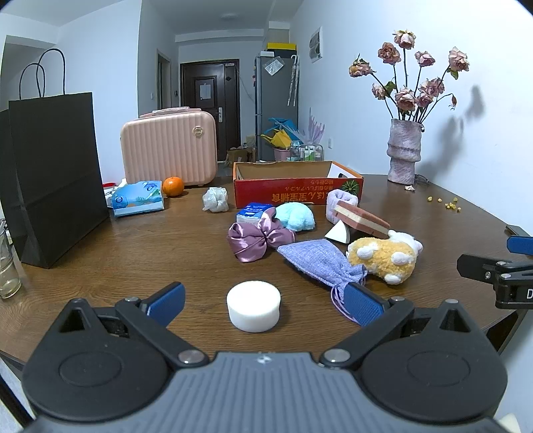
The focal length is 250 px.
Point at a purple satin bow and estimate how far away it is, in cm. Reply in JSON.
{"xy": [249, 241], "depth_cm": 38.3}
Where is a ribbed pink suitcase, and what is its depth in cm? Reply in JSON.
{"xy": [171, 142], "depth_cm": 68.6}
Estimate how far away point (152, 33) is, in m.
2.41
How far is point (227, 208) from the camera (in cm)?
57.6
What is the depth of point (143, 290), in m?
0.32
